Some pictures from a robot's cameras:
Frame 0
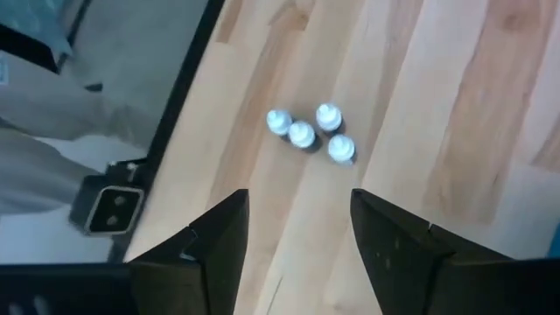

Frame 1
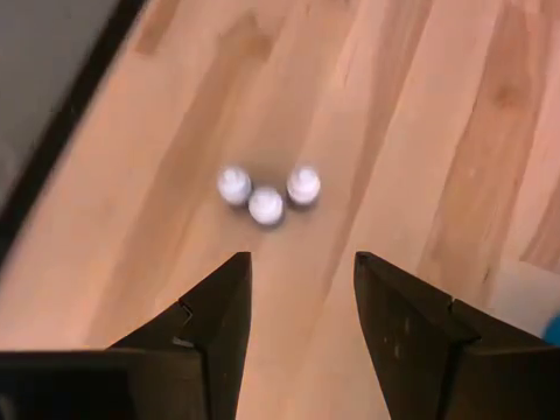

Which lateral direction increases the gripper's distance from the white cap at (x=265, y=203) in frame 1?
right

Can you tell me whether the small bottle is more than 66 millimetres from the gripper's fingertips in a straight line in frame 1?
yep

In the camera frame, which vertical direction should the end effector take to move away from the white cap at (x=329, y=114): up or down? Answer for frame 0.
down

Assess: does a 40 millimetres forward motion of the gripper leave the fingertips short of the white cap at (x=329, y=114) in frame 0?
yep

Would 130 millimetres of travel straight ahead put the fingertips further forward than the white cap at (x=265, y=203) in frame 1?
yep

